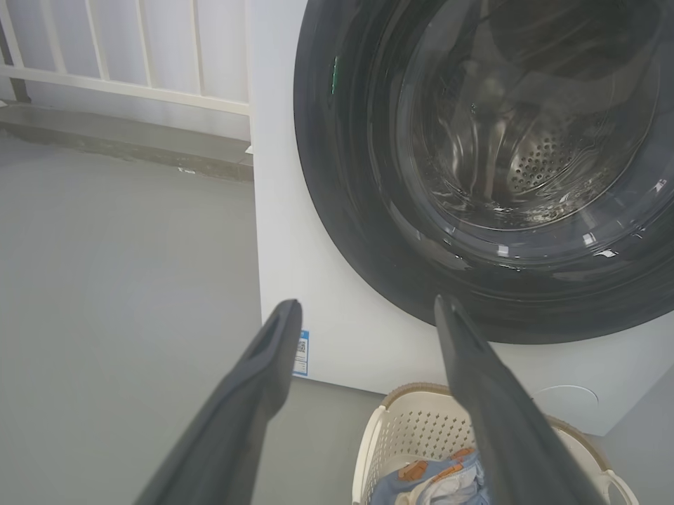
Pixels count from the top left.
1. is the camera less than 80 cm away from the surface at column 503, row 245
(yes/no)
Yes
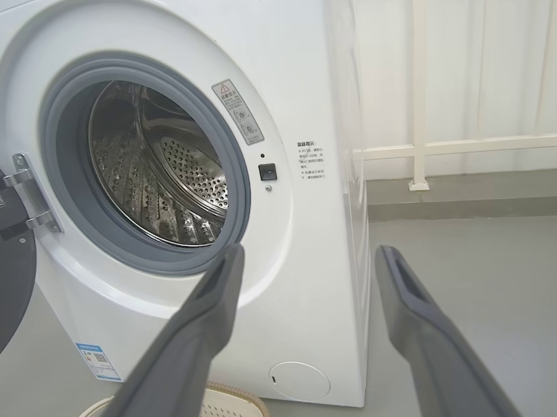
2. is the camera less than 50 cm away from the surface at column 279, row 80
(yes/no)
Yes
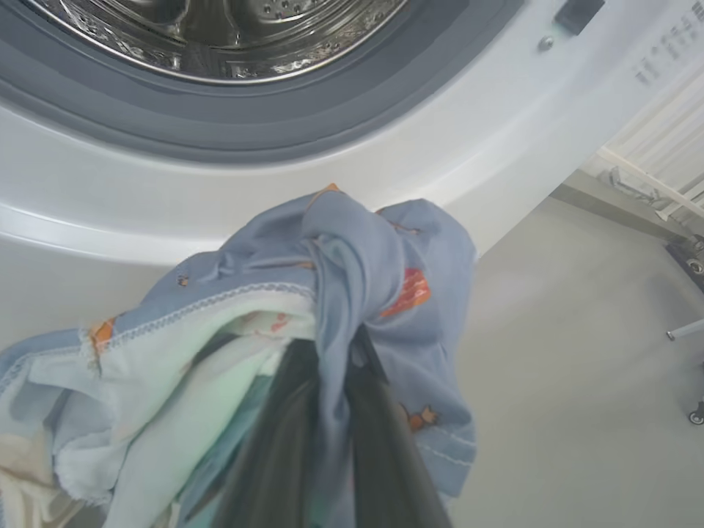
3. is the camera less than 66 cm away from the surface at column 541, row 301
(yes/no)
No
